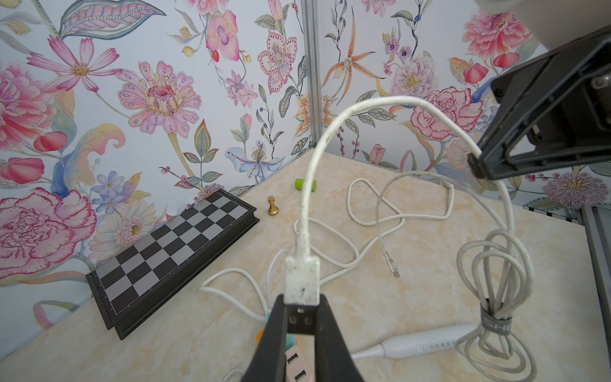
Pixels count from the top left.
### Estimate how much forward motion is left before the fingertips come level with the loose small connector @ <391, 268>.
approximately 23.2 cm

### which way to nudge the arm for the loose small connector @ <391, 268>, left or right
right

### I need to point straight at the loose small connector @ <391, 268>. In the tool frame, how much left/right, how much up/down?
right 16.8 cm / down 22.4 cm

